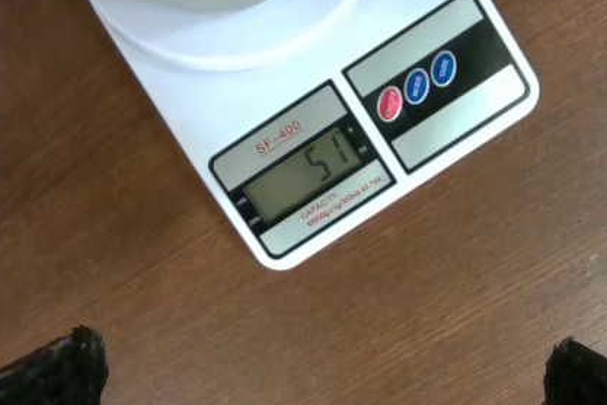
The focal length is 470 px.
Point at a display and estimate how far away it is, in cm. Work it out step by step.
Pixel: (325, 159)
Edges: (255, 206), (348, 144)
Apparent span = √((348 − 255)² + (206 − 144)²) = 112 px
True span ≈ 5.1 cm
Depth = focal length × true span ÷ apparent span = 470 × 5.1 ÷ 112 = 21.4 cm
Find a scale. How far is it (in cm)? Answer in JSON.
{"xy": [328, 92], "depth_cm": 21.1}
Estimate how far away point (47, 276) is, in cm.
23.8
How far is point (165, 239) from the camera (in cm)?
23.6
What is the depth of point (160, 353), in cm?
23.5
